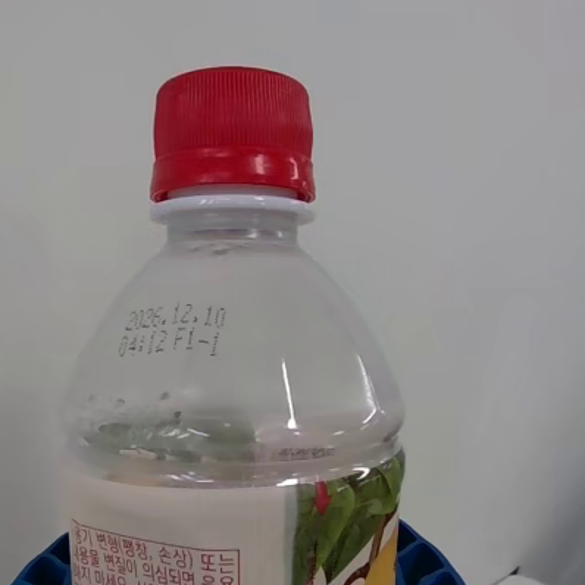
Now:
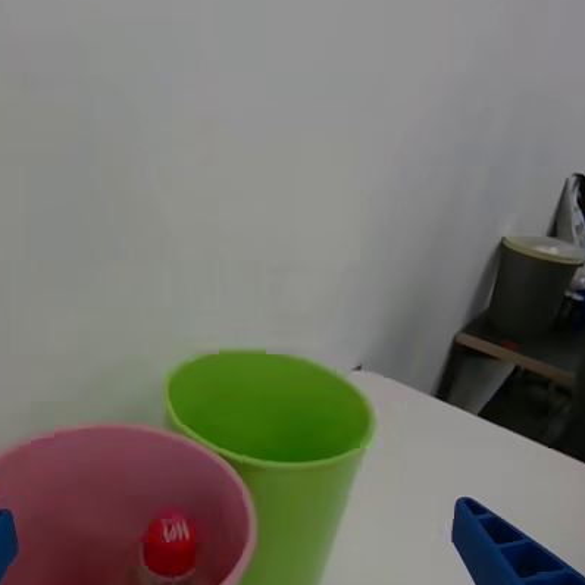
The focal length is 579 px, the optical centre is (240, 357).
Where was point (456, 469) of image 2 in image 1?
out of view
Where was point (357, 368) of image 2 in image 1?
[515, 571]
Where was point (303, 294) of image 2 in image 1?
[470, 489]
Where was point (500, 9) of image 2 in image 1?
out of view
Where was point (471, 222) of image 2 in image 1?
out of view
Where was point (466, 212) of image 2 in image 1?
out of view
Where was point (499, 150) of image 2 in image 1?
out of view
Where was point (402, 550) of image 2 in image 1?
out of view
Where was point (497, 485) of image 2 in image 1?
out of view
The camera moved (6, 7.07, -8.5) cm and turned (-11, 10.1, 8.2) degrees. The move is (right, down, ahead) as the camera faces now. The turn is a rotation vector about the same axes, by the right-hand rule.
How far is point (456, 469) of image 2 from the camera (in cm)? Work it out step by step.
Match in image 1: out of view, so can't triangulate
Depth by eye ≈ 78.0 cm
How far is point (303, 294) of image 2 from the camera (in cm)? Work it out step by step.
Match in image 1: (470, 489)
Lens distortion: small
Without the rotation = (470, 489) rotated by (11, -10.1, -8.2) degrees = (363, 347)
Parallax in x = 363 − 303 = 60 px
Pixels from centre = 363 − 240 = 123 px
Depth = (focal length × move right − pixels from centre × move ahead) ÷ parallax = (579 × 6 − 123 × (-8.5)) ÷ 60 = (3474 − (-1045.5)) ÷ 60 = 4519.5 ÷ 60 = 75.3 cm
